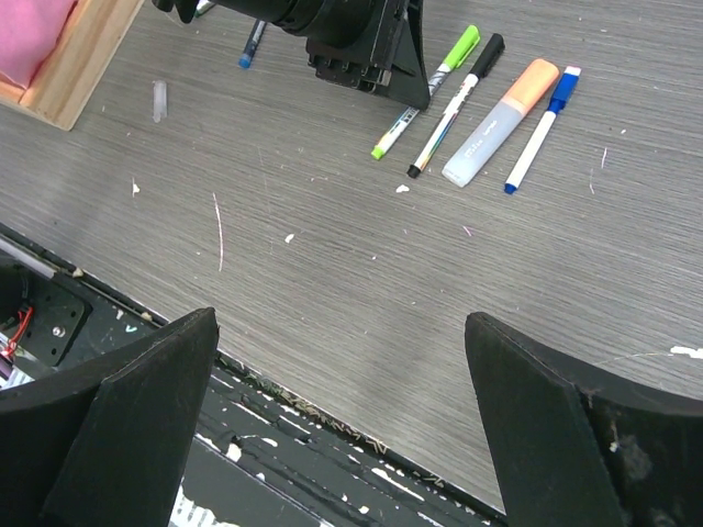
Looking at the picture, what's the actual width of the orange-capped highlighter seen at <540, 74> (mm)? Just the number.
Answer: 22
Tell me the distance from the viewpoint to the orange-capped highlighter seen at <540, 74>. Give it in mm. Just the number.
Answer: 331
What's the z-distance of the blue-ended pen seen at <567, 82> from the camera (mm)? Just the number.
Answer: 328
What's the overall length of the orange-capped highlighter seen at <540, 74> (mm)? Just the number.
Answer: 117
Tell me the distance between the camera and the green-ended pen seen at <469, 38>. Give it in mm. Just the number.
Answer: 366
